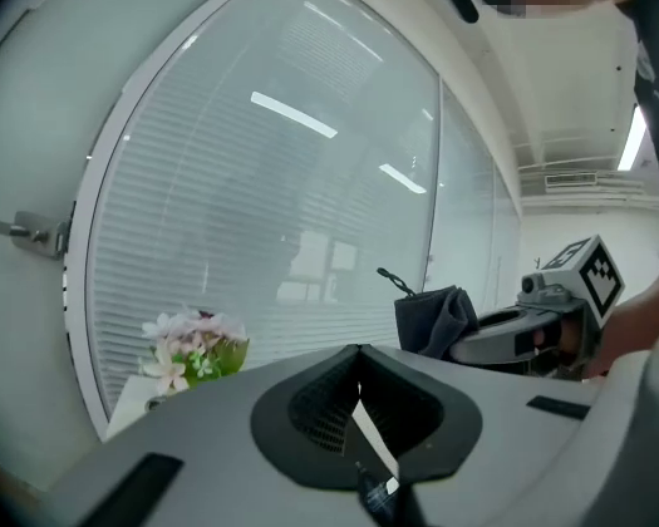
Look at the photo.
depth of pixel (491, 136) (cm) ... 126.3
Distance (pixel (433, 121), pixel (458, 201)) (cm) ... 48.5
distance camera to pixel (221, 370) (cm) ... 30.5
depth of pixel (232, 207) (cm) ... 41.9
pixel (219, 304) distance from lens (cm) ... 42.8
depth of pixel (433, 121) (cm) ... 75.7
